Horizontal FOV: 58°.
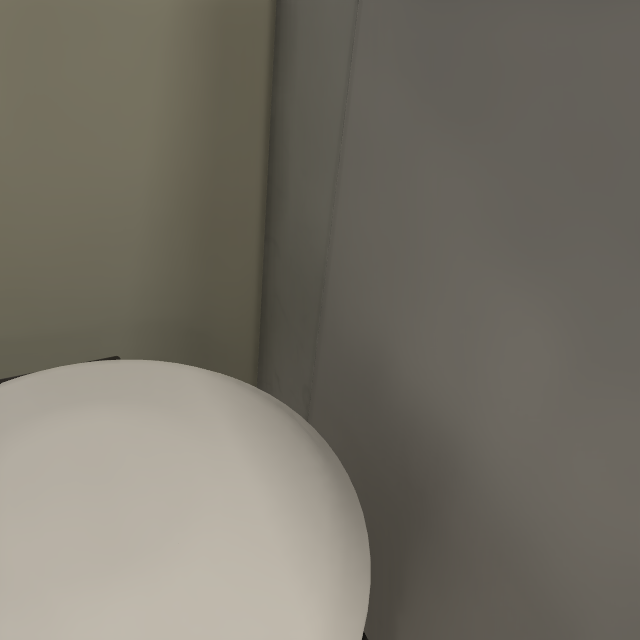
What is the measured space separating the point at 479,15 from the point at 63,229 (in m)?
0.306

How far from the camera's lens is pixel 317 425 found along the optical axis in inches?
17.71

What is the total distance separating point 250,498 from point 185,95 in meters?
0.276

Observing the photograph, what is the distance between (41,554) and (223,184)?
0.296 meters

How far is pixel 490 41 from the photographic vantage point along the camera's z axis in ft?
0.735

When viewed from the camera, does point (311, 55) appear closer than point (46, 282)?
Yes

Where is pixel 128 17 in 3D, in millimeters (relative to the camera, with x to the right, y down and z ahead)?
(-117, -185, 351)

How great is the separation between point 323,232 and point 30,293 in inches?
8.63

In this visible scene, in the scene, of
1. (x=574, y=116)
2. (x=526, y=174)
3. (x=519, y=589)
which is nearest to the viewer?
(x=574, y=116)

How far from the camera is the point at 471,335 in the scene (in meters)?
0.266

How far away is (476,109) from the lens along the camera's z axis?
0.237 meters

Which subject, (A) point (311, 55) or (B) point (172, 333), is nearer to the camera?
(A) point (311, 55)

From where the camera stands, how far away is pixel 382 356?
0.342m

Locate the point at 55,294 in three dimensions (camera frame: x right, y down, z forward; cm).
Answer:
(-19.6, -1.9, 42.8)

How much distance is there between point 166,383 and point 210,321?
196mm

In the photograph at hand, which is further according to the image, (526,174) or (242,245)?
(242,245)

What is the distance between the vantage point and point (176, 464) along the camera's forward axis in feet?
0.846

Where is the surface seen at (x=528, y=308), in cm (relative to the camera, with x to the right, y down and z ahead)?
(8.4, -0.5, 23.2)

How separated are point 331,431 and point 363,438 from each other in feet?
0.161

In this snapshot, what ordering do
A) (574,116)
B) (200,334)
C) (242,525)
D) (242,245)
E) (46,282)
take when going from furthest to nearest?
(200,334) → (242,245) → (46,282) → (242,525) → (574,116)

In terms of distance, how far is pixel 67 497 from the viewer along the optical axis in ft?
0.777

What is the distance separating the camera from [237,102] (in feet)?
1.347

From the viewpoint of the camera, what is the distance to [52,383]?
307mm
